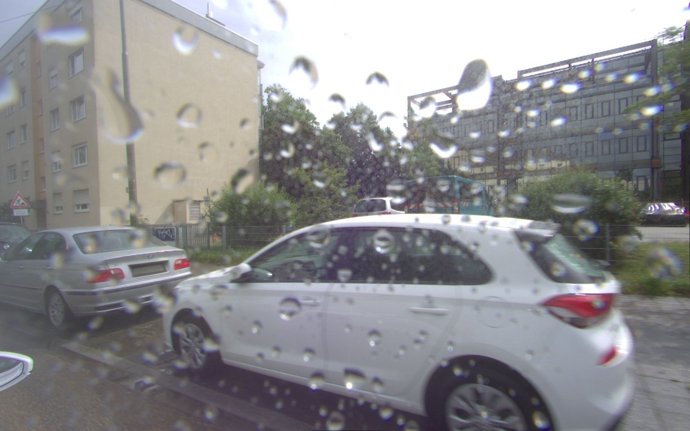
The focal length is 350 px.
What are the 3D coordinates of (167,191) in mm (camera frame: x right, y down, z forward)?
(-12153, -1976, 24069)

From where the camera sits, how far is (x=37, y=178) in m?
26.9

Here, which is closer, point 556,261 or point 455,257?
point 556,261

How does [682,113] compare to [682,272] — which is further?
[682,113]

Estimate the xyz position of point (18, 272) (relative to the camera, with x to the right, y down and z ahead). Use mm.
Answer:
(-5106, 753, 5505)

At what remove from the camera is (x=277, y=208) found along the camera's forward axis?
43.7 ft

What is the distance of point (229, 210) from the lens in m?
13.4

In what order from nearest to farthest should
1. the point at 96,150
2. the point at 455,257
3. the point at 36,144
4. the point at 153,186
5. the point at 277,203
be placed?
the point at 455,257, the point at 277,203, the point at 96,150, the point at 153,186, the point at 36,144

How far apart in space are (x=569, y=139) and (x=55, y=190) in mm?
46965

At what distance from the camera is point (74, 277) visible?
4.71m

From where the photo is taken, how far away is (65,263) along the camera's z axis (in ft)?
15.9

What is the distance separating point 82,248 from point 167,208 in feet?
68.7

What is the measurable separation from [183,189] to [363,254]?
2532cm

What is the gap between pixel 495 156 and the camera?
42411 millimetres

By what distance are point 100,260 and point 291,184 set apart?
1069 inches

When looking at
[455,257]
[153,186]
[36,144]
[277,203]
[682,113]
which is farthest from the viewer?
[36,144]

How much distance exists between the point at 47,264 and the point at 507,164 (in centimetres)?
4462

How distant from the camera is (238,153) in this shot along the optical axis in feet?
95.1

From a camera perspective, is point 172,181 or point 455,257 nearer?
point 455,257

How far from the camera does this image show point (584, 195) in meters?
7.45

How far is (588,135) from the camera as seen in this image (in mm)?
37046

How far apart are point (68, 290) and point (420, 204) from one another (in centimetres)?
978

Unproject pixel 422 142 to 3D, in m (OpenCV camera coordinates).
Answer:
(2.26, -2.25, 10.40)
